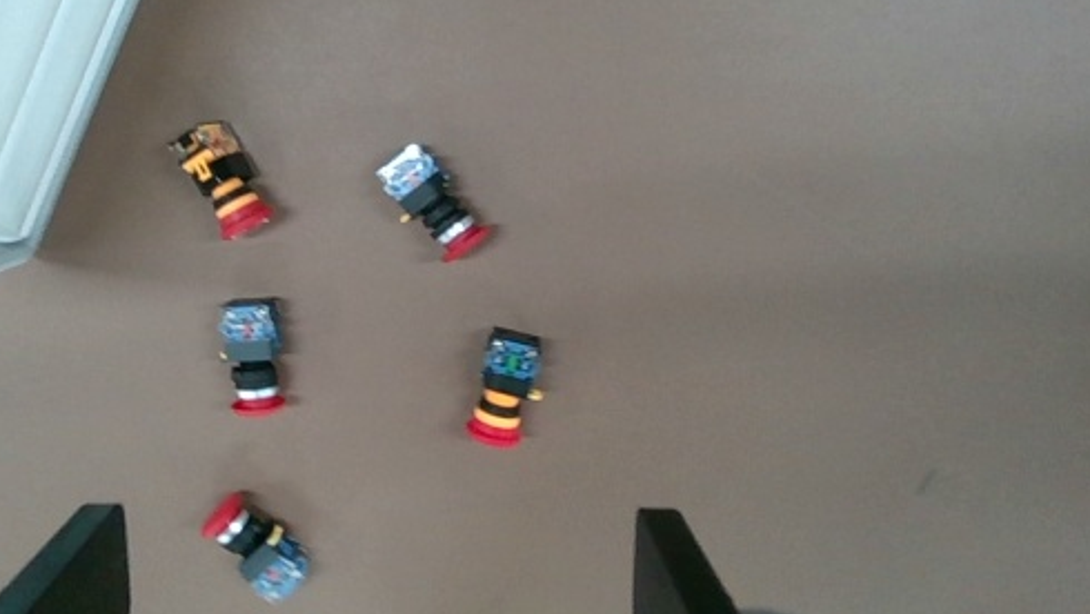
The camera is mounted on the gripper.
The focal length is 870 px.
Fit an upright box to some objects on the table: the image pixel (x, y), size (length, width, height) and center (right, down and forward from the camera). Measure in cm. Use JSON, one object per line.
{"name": "small toy figure", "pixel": [414, 179], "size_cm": [7.9, 3.8, 3.0], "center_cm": [-7.4, -6.9, 56.5]}
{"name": "small toy figure", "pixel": [212, 154], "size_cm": [7.6, 3.5, 3.7], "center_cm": [-21.1, -8.4, 55.0]}
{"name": "small toy figure", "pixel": [250, 328], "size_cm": [7.8, 3.7, 3.0], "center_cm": [-19.9, 3.4, 58.3]}
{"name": "small toy figure", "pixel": [274, 566], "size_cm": [8.1, 3.9, 2.8], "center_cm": [-20.5, 17.2, 61.8]}

